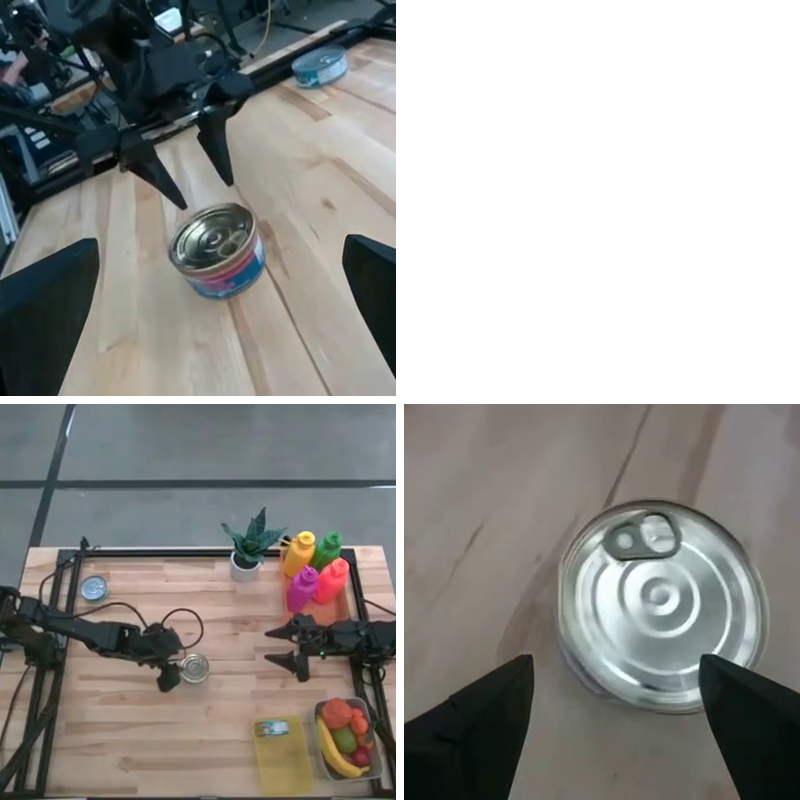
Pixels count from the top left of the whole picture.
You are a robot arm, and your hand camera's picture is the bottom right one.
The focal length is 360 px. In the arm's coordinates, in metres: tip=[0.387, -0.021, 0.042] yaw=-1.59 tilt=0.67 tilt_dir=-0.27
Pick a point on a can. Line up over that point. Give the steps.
Can: at (659, 602)
Going straight down, the gripper lands at: (606, 673)
Offset right in the picture ≈ 0.021 m
Offset up in the picture ≈ 0.027 m
Picture right, in the arm's axes = (cos(yaw), sin(yaw)) = (cos(-1.59), sin(-1.59)) = (-0.019, -1.000)
Picture up, in the arm's axes = (-sin(yaw), cos(yaw)) = (1.000, -0.019)
Move = offset right * picture right + offset up * picture up = 0.021 * (-0.019, -1.000) + 0.027 * (1.000, -0.019) = (0.027, -0.022) m
New position = tip + move = (0.387, -0.021) + (0.027, -0.022) = (0.414, -0.043) m
Distance to move = sqrt(0.027^2 + (-0.022)^2) = 0.035 m
Already lined up (within 0.02 m)? 0.035 >= 0.02, so no
